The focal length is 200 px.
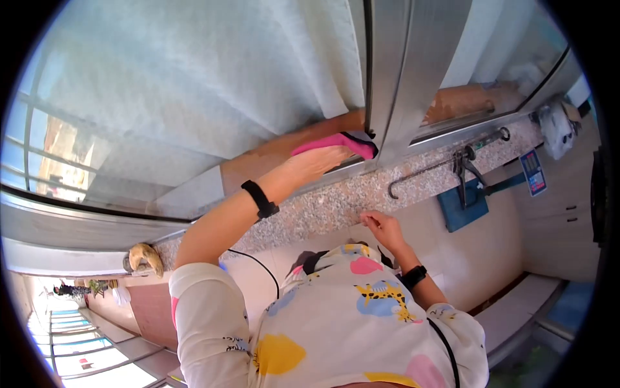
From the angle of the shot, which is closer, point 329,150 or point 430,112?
point 329,150

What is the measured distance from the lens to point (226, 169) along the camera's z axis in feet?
2.229

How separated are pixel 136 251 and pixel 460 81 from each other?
151.2cm

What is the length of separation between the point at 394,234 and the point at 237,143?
556 millimetres

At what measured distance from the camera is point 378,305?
0.229 metres

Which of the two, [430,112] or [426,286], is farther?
[430,112]

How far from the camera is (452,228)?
3.570 feet

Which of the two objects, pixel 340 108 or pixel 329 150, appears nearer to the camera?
pixel 329 150

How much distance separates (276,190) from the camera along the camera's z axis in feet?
1.094

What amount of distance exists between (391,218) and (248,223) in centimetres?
32.2

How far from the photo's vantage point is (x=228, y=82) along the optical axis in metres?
0.363

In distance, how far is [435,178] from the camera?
49.7 cm

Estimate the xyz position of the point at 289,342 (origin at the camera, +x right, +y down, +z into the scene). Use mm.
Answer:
(-17, 173, 188)

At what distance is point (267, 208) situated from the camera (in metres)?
0.333

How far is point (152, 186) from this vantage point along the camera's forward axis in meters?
0.628

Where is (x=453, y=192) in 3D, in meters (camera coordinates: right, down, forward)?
(1.039, -0.022, 1.096)

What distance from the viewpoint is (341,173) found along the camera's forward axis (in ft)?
1.854

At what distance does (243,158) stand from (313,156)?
45.3cm

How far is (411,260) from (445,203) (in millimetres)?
992

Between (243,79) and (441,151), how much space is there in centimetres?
59.0

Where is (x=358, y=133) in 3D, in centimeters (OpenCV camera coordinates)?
(9.2, -10.5, 31.7)
